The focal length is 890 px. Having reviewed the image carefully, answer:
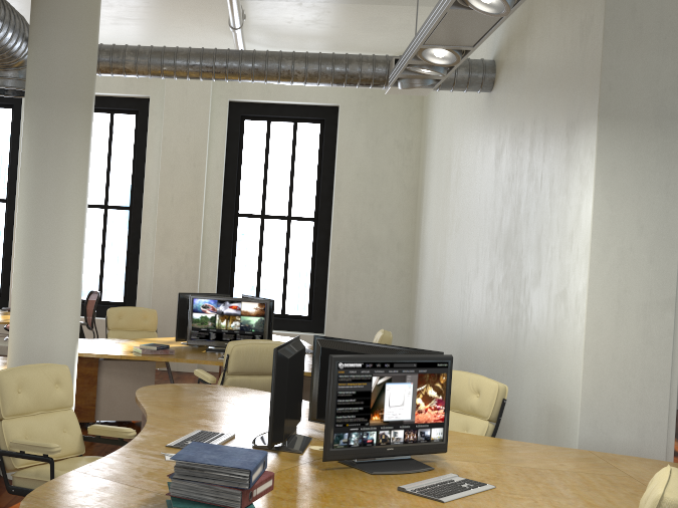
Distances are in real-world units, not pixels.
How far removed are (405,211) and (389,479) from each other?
29.2ft

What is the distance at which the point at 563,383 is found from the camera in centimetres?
645

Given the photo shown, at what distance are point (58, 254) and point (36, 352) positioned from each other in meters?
0.72

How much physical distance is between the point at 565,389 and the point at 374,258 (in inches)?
264

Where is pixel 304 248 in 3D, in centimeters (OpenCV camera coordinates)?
(-81, -13, 2086)

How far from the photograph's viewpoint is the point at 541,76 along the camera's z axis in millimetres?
7418

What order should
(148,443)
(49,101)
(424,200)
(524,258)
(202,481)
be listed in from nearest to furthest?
(202,481)
(148,443)
(49,101)
(524,258)
(424,200)

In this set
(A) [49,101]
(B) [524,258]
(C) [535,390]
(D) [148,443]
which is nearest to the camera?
(D) [148,443]

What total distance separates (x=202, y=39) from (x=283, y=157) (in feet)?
30.8

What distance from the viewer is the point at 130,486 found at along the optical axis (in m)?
3.65

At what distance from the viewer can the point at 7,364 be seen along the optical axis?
6.24 metres

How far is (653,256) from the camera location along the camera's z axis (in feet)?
20.2

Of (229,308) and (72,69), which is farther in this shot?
(229,308)

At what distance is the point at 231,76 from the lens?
8794mm

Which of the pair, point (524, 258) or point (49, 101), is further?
point (524, 258)

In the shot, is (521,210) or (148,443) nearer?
(148,443)

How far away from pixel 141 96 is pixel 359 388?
9.45 m

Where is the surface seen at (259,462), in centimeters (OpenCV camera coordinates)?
(-30, 79, 339)

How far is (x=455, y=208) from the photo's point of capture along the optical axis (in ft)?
34.0

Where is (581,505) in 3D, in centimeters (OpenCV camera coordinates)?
(104, 110, 420)

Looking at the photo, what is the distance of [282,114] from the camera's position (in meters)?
13.1

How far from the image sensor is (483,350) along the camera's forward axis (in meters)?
8.69

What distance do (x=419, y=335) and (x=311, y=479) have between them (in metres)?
8.10
